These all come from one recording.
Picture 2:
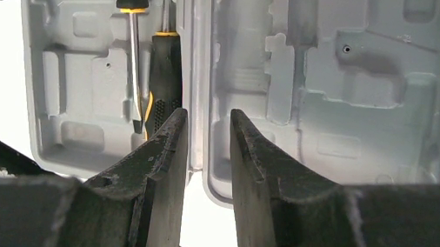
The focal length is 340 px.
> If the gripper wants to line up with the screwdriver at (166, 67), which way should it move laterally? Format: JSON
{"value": "left"}
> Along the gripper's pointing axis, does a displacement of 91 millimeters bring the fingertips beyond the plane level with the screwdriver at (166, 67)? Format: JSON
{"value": true}
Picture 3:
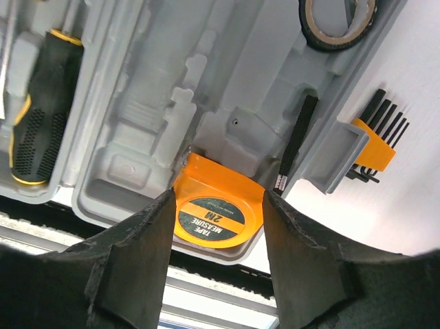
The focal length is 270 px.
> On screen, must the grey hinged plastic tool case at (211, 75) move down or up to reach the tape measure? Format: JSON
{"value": "down"}
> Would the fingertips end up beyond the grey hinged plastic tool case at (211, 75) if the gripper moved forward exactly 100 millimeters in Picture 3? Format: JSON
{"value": true}
